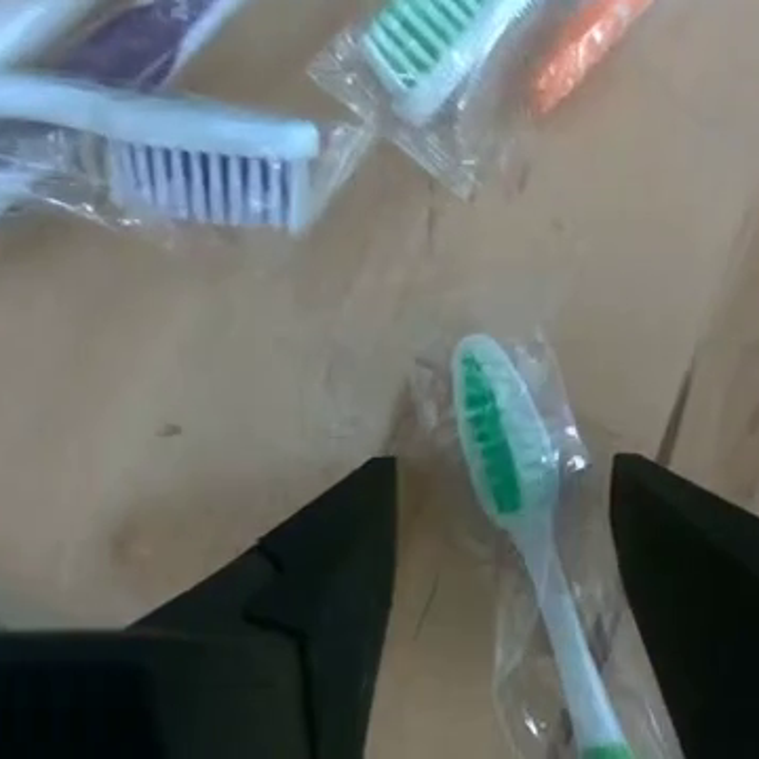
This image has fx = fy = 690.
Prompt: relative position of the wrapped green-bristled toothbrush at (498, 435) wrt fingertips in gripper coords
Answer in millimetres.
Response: left 3, up 9, forward 1

